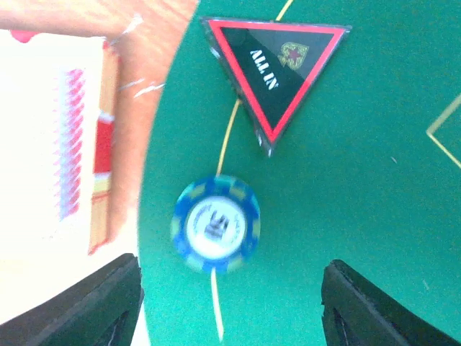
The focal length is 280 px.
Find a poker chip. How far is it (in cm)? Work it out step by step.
Pixel: (215, 223)
Endpoints: (215, 176), (215, 267)
Size in pixels = 267 - 176 = 91 px
Real size ≈ 4.1 cm
Depth = focal length * real size / size in pixels = 280 * 4.1 / 91 = 12.6 cm
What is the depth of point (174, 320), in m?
0.137
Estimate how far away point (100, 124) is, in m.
0.119
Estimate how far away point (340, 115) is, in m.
0.137
